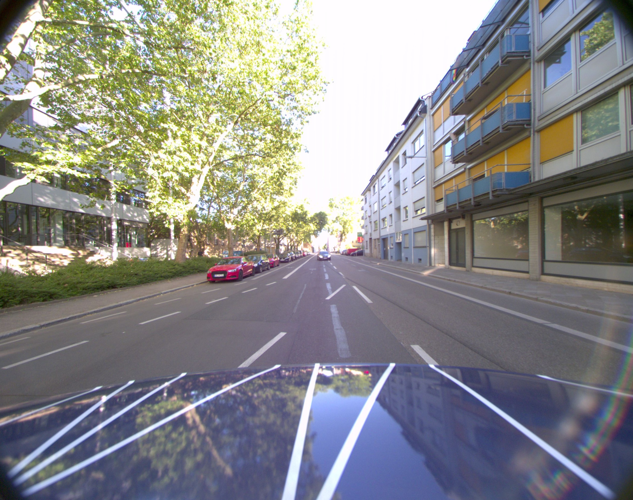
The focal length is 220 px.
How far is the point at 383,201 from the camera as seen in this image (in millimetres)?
30994

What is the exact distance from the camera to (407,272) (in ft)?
54.2

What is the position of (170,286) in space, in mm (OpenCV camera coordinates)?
(-7550, 1756, 11380)

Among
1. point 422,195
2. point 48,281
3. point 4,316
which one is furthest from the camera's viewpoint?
point 422,195

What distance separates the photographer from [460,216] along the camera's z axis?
44.9ft

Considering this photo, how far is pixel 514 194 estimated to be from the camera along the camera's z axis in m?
8.71

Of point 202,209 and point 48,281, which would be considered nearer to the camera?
point 48,281

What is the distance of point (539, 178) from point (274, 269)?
1818 centimetres

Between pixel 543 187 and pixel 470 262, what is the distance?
601cm

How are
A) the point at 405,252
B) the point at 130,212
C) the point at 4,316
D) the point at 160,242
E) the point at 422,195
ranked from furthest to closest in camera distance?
the point at 160,242 → the point at 130,212 → the point at 405,252 → the point at 422,195 → the point at 4,316

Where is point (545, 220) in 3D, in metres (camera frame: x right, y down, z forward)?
(8.97, -1.26, 8.74)

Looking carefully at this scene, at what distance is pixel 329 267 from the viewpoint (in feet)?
68.0

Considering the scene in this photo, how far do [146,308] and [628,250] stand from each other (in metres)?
27.2

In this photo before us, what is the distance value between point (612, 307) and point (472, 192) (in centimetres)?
640

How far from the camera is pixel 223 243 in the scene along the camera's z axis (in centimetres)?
5556

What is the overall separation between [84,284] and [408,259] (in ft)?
73.7

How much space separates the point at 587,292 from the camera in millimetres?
7249

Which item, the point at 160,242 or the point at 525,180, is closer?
the point at 525,180

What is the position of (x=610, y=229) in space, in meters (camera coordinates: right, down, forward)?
(16.71, -1.29, 12.70)

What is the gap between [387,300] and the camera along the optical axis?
24.0 feet

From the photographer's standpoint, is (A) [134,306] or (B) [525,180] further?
(B) [525,180]

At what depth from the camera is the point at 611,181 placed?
6.54 meters

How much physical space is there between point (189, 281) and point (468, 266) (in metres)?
16.6
